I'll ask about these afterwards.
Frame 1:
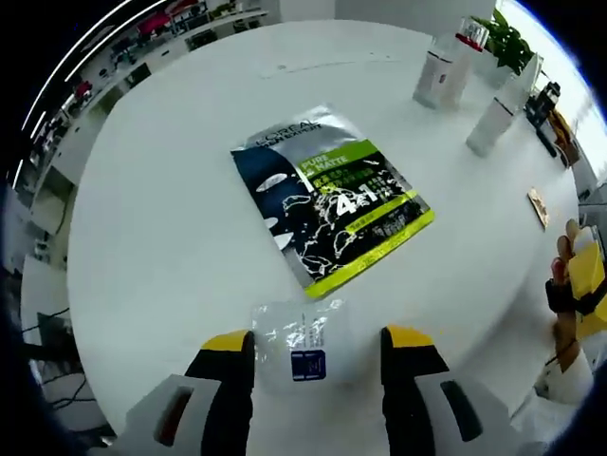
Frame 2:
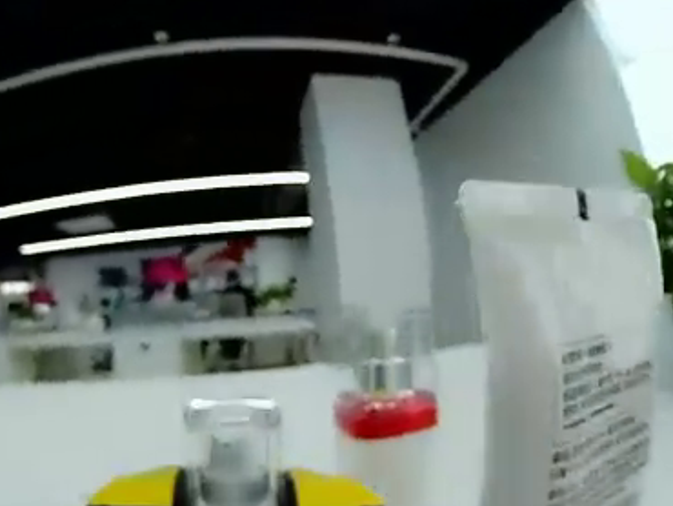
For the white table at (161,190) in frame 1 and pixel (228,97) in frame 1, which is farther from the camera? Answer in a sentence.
The farther one is pixel (228,97) in frame 1.
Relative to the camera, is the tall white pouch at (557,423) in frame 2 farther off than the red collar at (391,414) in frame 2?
no
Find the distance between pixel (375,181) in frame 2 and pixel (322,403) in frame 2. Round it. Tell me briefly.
About 225 centimeters, straight-line.
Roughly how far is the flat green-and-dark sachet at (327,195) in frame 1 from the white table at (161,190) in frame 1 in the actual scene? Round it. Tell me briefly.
approx 16 centimeters
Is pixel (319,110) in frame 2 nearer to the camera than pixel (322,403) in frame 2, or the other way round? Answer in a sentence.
Pixel (322,403) in frame 2 is closer.
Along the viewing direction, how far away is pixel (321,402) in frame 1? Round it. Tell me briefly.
Maybe 10 centimeters.
